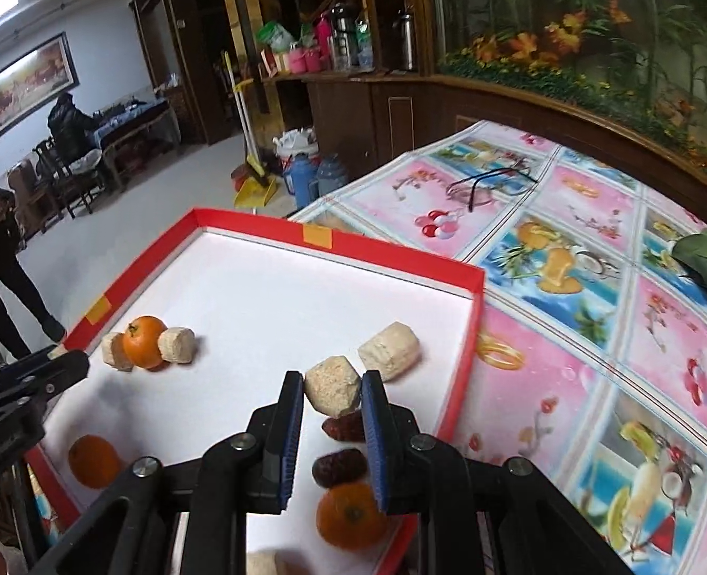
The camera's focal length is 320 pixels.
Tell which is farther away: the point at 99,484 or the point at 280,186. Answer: The point at 280,186.
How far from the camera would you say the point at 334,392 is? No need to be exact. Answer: ~11 centimetres.
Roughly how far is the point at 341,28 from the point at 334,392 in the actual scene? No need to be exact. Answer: ~177 centimetres.
